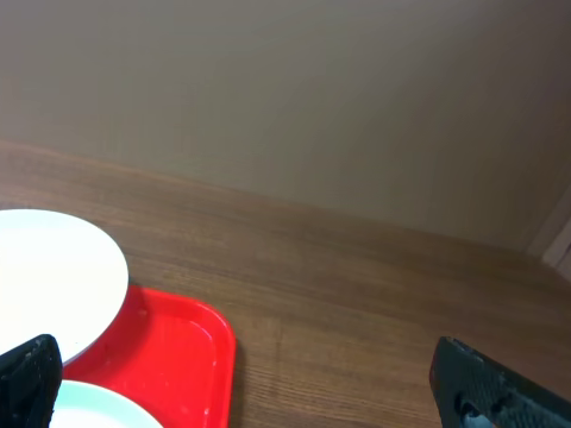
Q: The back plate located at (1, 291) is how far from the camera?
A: 0.292 m
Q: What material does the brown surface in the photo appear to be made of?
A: It appears to be made of wood, or something with a wood-grain finish.
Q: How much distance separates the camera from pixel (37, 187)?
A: 0.474 m
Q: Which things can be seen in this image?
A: There are two white plate-like items, a red tray, a brown wood-look surface, a plain wall and two black gripper fingers.
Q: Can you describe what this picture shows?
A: Two white, round, plate-like items and a red tray are on a brown surface in front of a plain wall, with dark gripper fingers at the lower edges.
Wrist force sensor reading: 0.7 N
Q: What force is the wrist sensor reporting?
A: 0.7 N
